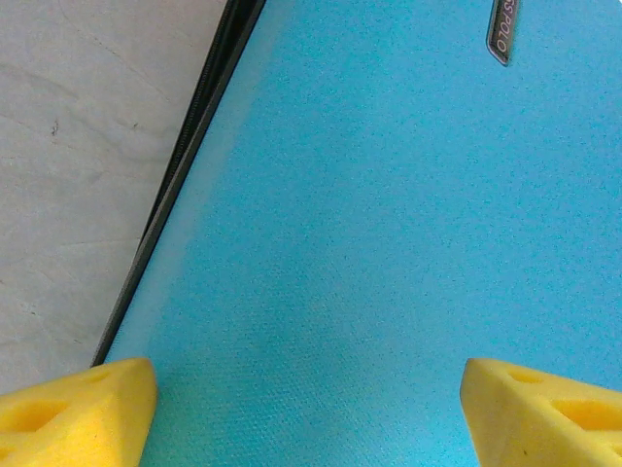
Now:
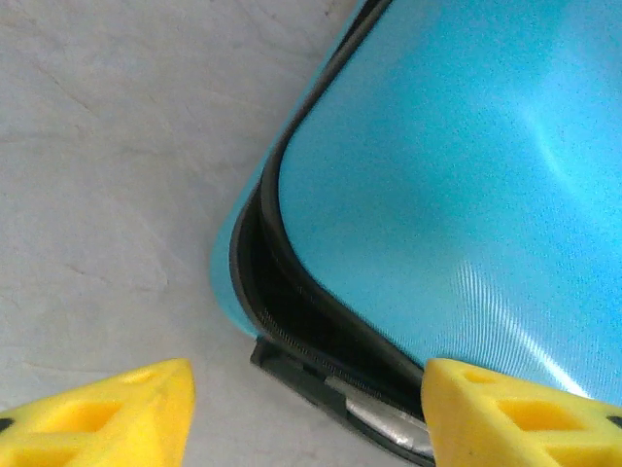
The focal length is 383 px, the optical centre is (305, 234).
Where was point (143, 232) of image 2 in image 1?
hidden
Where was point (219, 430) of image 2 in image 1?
out of view
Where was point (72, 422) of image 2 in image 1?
on the gripper
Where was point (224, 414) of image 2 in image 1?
out of view
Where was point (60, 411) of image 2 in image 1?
on the gripper
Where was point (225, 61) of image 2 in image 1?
[84, 202]
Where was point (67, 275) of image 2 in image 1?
out of view
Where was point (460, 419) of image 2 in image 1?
on the gripper
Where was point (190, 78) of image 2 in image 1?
[45, 238]
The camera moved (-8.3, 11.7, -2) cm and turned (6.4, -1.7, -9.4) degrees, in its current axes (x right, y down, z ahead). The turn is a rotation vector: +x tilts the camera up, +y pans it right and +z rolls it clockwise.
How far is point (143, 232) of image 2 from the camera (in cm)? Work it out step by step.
Match in image 1: hidden, so can't triangulate
Estimated depth ≈ 24.0 cm
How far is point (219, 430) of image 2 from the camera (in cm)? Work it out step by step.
Match in image 1: out of view, so can't triangulate
Estimated depth ≈ 24.0 cm
